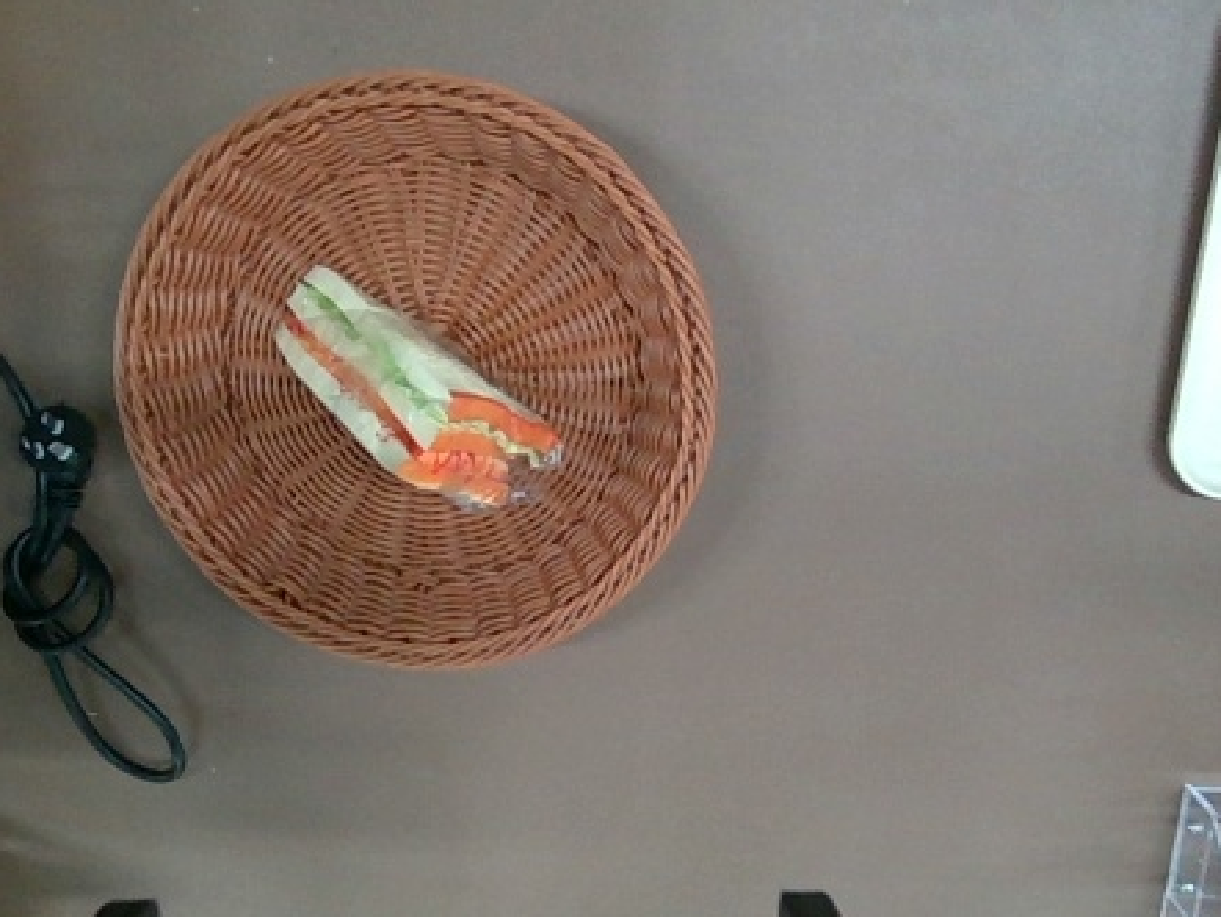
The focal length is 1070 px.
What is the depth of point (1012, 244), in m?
0.548
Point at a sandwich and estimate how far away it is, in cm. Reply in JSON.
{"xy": [418, 390], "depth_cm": 49.5}
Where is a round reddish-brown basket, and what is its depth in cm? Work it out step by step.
Pixel: (562, 227)
Edges: (114, 371), (714, 371)
Size in the image = 714 - 114 = 600 px
Actual size ≈ 29.1 cm
Depth = focal length · actual size / size in the image = 1070 · 29.1 / 600 = 51.9 cm
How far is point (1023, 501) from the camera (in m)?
0.578
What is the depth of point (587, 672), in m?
0.608
